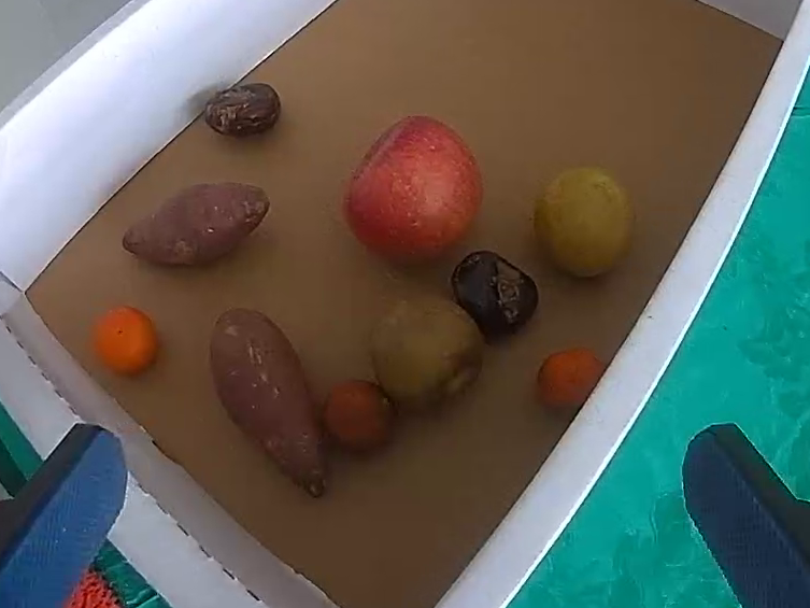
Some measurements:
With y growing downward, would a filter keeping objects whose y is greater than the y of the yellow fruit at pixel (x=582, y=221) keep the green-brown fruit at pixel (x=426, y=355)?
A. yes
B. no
A

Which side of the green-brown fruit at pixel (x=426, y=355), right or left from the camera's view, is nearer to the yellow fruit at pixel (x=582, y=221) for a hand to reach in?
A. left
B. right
B

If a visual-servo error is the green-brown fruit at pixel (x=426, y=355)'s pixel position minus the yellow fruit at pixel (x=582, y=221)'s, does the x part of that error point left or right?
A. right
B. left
B

